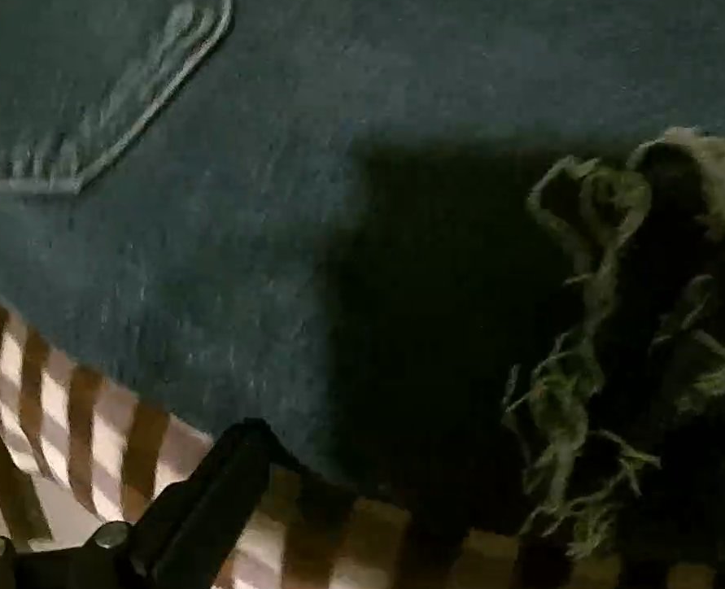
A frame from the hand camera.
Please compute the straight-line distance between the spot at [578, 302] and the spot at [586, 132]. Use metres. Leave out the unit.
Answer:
0.039
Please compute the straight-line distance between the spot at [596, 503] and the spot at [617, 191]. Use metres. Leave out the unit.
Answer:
0.069
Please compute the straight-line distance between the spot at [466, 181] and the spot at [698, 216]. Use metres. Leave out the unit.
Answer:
0.053
